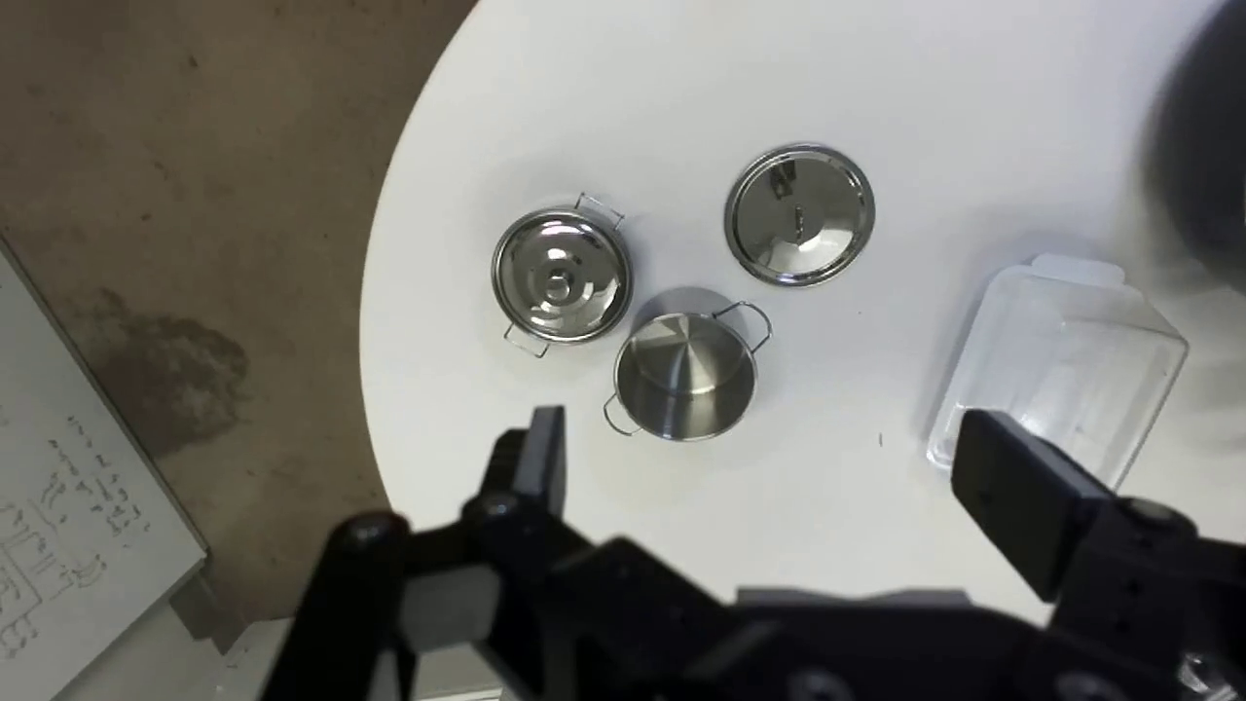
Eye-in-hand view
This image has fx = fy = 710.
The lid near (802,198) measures 98 millimetres across.
